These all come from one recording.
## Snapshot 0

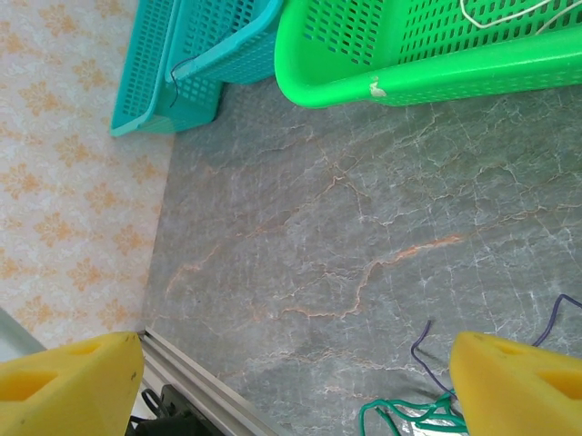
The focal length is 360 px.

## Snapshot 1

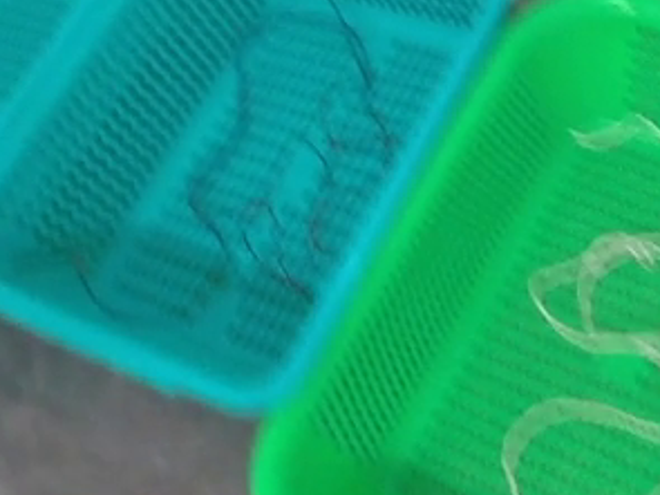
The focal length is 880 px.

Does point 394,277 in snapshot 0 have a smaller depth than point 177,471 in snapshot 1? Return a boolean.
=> true
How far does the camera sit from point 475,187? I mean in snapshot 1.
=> roughly 51.1 centimeters
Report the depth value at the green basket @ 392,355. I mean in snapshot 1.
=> roughly 49.2 centimeters
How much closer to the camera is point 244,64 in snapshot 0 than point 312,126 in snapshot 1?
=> 24.8 centimeters
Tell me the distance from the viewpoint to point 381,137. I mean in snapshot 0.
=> roughly 30.9 centimeters
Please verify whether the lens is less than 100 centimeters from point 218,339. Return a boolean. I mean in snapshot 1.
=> true
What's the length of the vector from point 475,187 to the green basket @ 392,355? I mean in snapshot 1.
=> roughly 11.0 centimeters
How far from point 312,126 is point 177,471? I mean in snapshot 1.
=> roughly 25.4 centimeters
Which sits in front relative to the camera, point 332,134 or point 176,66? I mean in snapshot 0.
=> point 332,134
